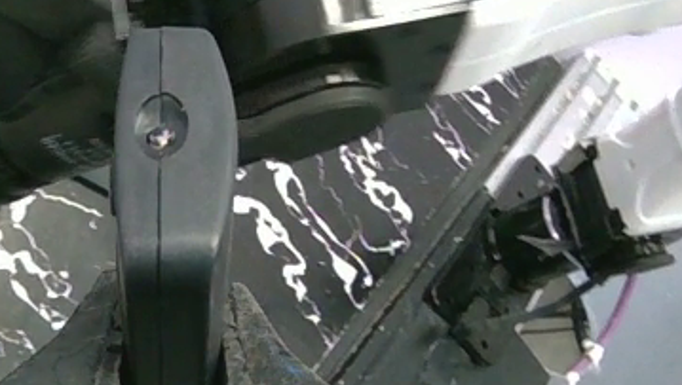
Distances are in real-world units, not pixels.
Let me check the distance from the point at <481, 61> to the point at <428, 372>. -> Around 14 inches, point to point.
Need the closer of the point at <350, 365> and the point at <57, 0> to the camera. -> The nearer one is the point at <57, 0>.
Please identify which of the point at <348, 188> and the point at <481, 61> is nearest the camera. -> The point at <481, 61> is closer to the camera.
